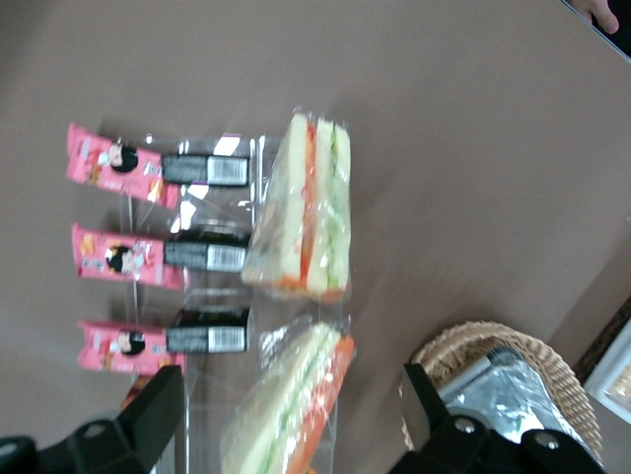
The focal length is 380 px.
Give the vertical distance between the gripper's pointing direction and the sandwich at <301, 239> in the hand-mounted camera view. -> 4.2 cm up.
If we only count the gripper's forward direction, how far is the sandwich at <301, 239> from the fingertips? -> 8.5 cm.
